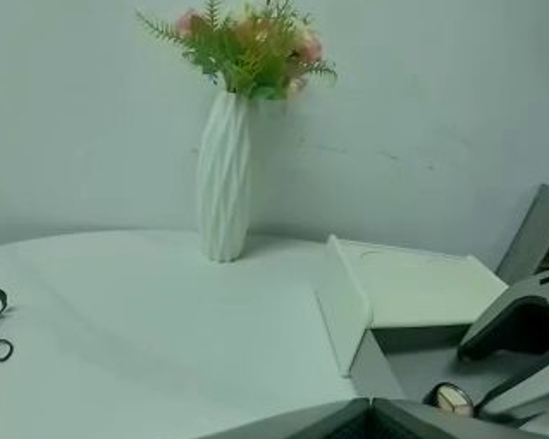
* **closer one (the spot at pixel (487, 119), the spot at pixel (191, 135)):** the spot at pixel (191, 135)
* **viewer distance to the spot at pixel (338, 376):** 21.0 cm
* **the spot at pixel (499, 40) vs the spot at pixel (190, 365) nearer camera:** the spot at pixel (190, 365)
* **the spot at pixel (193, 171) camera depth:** 41.1 cm
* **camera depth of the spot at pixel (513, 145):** 50.9 cm
